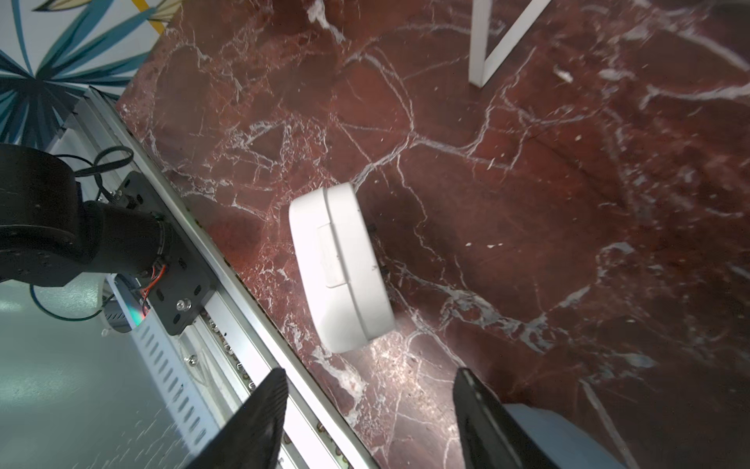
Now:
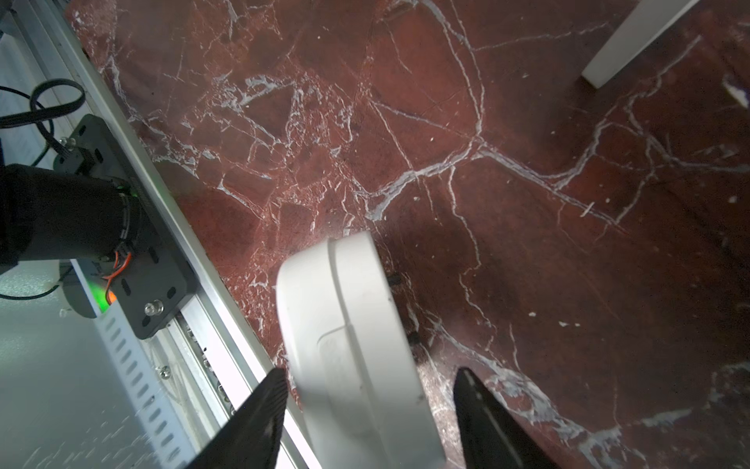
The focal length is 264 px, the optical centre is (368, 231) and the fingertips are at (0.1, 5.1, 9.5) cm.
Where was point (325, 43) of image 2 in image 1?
[304, 93]
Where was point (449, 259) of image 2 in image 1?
[404, 219]
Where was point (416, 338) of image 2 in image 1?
[390, 282]
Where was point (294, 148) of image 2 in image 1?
[287, 165]
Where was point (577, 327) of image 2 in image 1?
[501, 246]
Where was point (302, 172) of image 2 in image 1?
[294, 181]
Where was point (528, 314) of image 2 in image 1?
[466, 245]
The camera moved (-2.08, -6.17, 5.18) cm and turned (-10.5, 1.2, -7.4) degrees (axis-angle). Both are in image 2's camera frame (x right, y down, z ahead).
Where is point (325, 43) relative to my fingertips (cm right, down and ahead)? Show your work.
In image 1: (304, 93)
Lens distortion: small, but non-square pixels can throw off triangulation
Depth by eye ≈ 19.2 cm
Right of the camera ≈ -3.1 cm
Down from the camera ≈ -12.8 cm
From the fingertips = (right, down, depth) - fingertips = (-3.1, -12.8, 19.2) - (0.1, 5.1, 9.5) = (-3.2, -17.9, 9.7) cm
Is that point where the fingertips would close? no
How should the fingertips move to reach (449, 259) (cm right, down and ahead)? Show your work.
In image 1: (404, 219)
Lens distortion: small
Corrected for the turn = (404, 219) rotated by (10.5, -1.2, 7.4) degrees = (404, 174)
Disparity in y = 174 - 259 = -85 px
Pixels from centre = 174 - 231 = -57 px
Depth = (focal length × move down - pixels from centre × move ahead) / disparity = (264 × (-6.17) - (-57) × 5.18) / (-85) = (-1628.88 - (-295.26)) / (-85) = -1333.62 / (-85) = 15.7 cm
Right of the camera = (x - centre x) × depth / focal length = (449 - 368) × 15.7 / 264 = 4.8 cm
Down from the camera = (y - centre y) × depth / focal length = (259 - 231) × 15.7 / 264 = 1.7 cm
From the fingertips = (right, down, depth) - fingertips = (4.8, 1.7, 15.7) - (0.1, 5.1, 9.5) = (4.7, -3.4, 6.2) cm
Is that point where the fingertips would close? no
